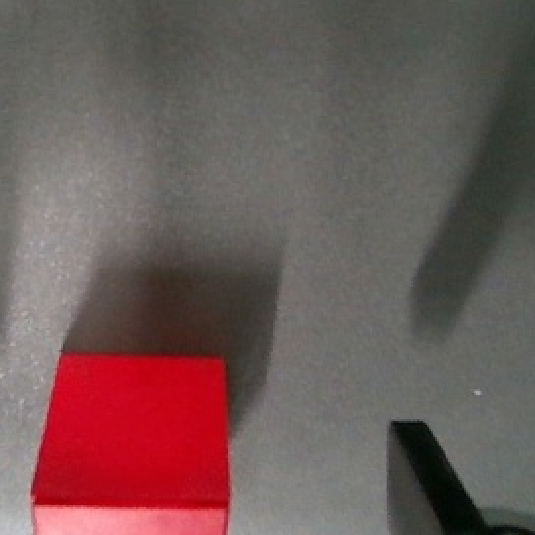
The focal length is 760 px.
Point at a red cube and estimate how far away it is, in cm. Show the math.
Location: (132, 475)
Endpoints: (34, 482), (229, 482)
Span in the image = 229 − 34 = 195 px
Actual span ≈ 3.4 cm
Depth = focal length × actual span ÷ span in the image = 760 × 3.4 ÷ 195 = 13.3 cm
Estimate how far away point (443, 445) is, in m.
0.172
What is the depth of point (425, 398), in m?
0.165
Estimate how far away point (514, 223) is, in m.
0.143
